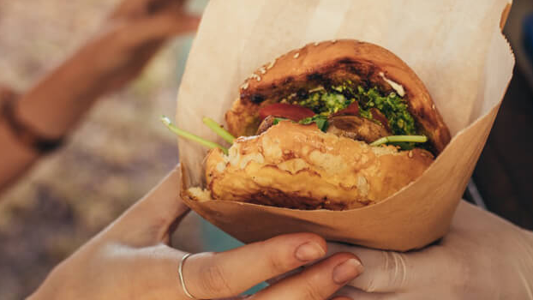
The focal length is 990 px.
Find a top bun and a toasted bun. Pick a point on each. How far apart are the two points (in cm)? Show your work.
Top bun: at (335, 72), depth ≈ 49.1 cm
Toasted bun: at (309, 169), depth ≈ 44.2 cm
Offset across the image ≈ 4.7 cm
Depth offset = 49.1 − 44.2 = 4.9 cm
Total distance = √(offset across the image² + depth offset²) = √(4.7² + 4.9²) = 6.8 cm
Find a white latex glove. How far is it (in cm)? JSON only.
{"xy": [483, 297], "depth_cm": 50.3}
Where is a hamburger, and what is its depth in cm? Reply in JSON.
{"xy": [326, 129], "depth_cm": 46.9}
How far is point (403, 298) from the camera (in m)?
0.492
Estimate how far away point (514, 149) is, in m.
0.655
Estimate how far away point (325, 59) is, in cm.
48.7
